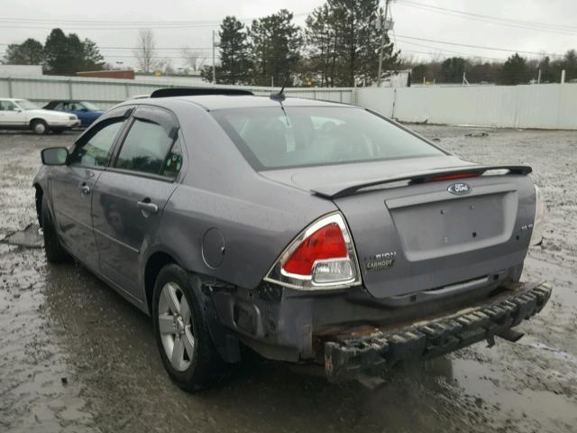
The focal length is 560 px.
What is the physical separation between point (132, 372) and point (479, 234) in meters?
2.12

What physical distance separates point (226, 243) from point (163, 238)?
562 mm

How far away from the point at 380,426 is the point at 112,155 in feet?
8.44

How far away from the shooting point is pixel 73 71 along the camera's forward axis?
224 ft

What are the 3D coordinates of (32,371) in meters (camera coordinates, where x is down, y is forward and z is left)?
(0.93, 3.36, 1.54)

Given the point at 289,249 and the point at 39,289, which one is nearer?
the point at 289,249

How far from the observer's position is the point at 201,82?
6188cm

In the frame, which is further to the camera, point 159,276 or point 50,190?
point 50,190

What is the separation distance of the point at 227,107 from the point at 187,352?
148cm

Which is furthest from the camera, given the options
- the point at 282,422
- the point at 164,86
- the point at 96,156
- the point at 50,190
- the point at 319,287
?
the point at 164,86

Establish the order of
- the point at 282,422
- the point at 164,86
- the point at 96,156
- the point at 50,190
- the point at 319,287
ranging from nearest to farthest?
the point at 319,287 → the point at 282,422 → the point at 96,156 → the point at 50,190 → the point at 164,86

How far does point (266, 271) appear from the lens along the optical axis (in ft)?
7.97

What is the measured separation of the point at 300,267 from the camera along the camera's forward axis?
237 centimetres

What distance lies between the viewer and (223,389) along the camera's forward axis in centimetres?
310

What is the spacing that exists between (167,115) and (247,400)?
71.0 inches

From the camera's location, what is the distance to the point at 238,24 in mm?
63031

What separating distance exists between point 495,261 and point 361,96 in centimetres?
3888

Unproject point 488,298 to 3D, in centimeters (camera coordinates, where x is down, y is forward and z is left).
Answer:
(43, 296, -106)

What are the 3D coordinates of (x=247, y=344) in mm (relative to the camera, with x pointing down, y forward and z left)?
(598, 2621, 192)

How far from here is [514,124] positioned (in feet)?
96.5

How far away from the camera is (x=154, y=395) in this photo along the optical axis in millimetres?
3057

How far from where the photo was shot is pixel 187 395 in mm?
3047

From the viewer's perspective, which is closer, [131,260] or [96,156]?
[131,260]
